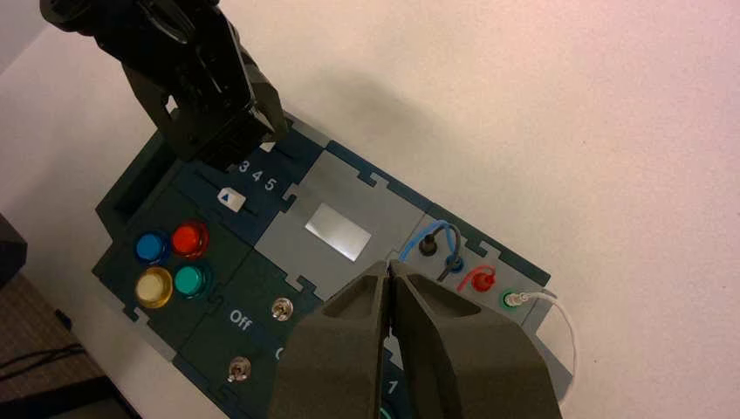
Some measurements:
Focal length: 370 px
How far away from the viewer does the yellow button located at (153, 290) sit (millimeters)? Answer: Its depth is about 292 mm.
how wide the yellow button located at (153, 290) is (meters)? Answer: Close to 0.029 m.
